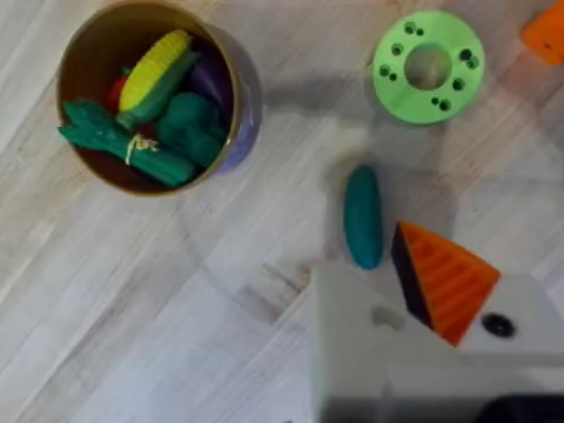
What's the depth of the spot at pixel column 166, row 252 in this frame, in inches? 16.8
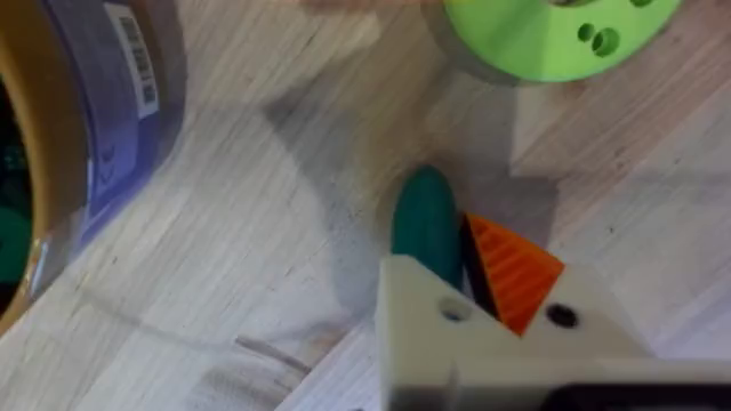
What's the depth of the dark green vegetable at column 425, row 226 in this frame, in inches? 7.3
